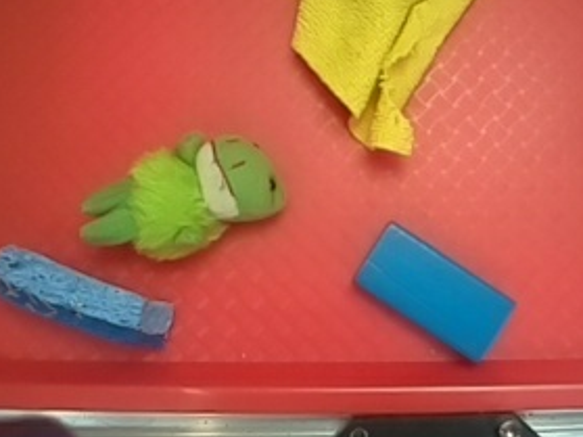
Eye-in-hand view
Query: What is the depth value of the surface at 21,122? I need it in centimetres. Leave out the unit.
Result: 30.8
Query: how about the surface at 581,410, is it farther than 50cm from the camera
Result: No.
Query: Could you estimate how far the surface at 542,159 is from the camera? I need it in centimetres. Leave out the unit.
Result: 28.7
